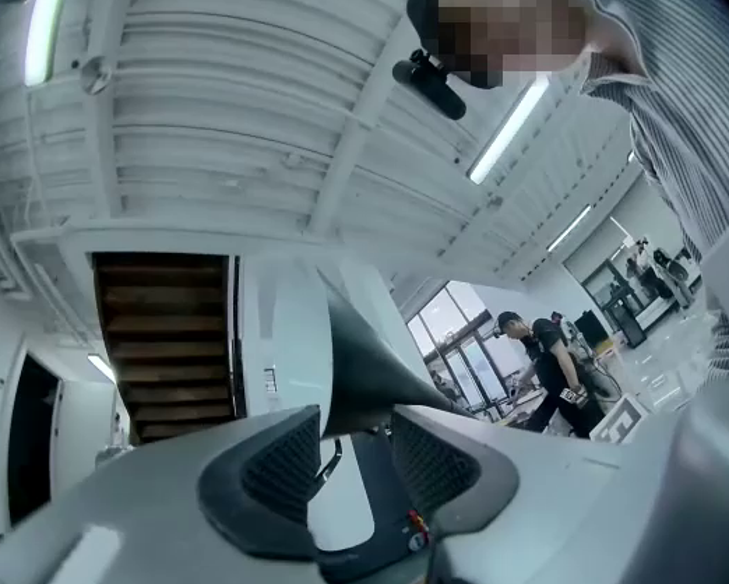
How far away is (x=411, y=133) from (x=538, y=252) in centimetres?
394.8

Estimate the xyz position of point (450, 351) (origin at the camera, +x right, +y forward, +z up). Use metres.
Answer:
(2.596, 5.947, -1.762)

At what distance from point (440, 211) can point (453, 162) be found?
0.582 m

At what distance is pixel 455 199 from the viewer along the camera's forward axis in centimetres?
217.7

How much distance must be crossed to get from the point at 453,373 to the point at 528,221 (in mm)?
4601

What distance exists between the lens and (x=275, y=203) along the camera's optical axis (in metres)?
1.595

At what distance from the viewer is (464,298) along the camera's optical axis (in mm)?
5628

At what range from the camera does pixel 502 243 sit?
124.66 inches

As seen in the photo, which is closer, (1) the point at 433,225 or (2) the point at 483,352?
(1) the point at 433,225

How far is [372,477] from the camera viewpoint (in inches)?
42.38

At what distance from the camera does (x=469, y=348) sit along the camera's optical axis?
559.3cm

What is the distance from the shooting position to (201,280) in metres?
1.591

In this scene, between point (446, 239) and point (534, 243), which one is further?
point (534, 243)

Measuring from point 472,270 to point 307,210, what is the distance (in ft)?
9.247

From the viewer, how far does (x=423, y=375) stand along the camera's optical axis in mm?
1254

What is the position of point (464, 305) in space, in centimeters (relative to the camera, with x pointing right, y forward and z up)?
(280.4, 561.1, -34.9)

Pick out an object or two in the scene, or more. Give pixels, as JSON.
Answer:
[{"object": "cone", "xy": [369, 363]}]

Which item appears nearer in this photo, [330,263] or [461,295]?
[330,263]
